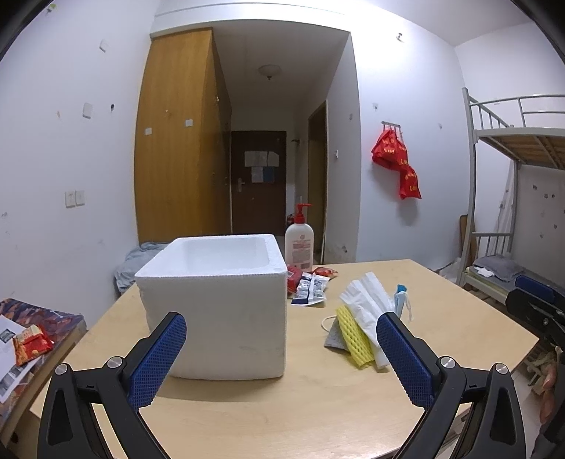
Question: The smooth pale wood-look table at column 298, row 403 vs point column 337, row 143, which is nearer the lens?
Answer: smooth pale wood-look table at column 298, row 403

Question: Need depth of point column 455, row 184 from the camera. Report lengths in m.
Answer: 1.87

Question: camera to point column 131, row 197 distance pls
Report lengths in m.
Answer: 1.52

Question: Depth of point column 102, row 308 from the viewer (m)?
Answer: 1.03

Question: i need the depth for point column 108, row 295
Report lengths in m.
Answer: 1.12

